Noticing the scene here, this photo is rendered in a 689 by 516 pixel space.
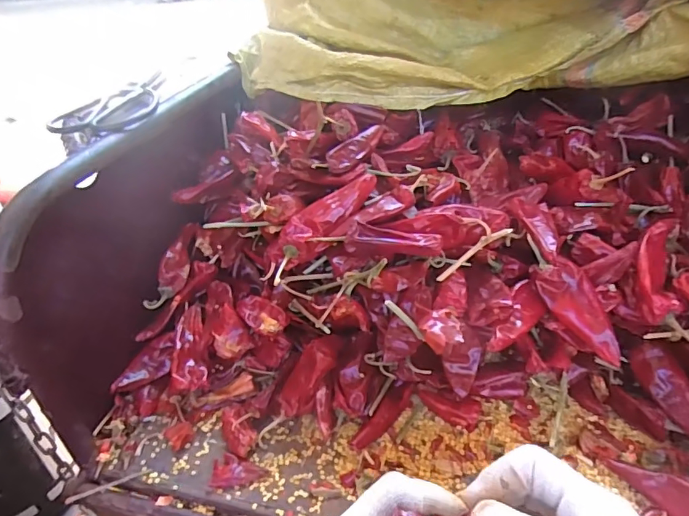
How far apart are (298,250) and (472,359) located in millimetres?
173

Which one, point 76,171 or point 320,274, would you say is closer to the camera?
point 76,171

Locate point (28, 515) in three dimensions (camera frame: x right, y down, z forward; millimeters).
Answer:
(-487, 397, 751)

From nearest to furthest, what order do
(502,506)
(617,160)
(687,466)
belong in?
(502,506) < (687,466) < (617,160)

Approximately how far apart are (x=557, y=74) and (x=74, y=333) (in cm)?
53.7

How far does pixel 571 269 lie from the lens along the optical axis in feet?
1.30

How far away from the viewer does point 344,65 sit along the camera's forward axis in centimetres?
48.5

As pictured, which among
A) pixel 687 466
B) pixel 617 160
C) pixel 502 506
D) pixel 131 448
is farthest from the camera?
pixel 617 160

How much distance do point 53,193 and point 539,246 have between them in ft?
1.21

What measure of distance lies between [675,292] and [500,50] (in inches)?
12.08

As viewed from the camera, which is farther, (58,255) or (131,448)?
(131,448)

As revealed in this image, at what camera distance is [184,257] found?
499mm

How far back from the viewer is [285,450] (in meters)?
0.41

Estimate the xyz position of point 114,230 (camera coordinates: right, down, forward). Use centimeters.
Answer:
(-20.4, -2.4, 43.1)

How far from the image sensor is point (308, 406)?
1.369 feet

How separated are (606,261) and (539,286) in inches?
2.35

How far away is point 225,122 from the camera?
0.58 meters

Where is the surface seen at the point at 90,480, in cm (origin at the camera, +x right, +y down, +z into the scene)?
(-21.0, 18.3, 40.1)

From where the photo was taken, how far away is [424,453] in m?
0.39

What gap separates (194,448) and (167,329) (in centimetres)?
11.9

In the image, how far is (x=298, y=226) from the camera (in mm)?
428

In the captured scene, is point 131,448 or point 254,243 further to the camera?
point 254,243

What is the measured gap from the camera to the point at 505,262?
0.43m
